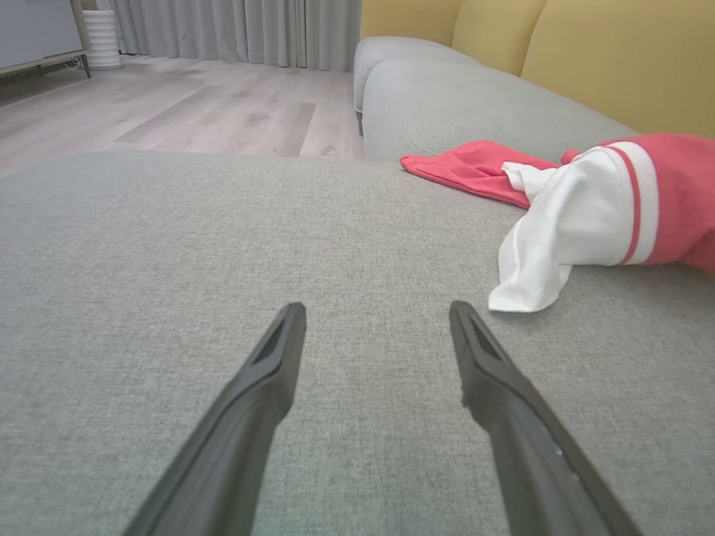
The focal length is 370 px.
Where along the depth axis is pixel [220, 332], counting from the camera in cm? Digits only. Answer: 17.2
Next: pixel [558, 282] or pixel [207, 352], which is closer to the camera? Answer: pixel [207, 352]
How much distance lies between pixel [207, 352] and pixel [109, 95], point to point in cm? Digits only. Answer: 249.4
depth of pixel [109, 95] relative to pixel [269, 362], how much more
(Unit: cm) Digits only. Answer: 197.5
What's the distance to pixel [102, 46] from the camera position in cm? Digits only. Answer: 253.8
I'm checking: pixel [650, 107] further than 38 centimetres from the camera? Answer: Yes
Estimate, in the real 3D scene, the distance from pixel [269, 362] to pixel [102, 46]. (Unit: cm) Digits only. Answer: 336.5
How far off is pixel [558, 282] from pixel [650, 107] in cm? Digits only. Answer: 89.4
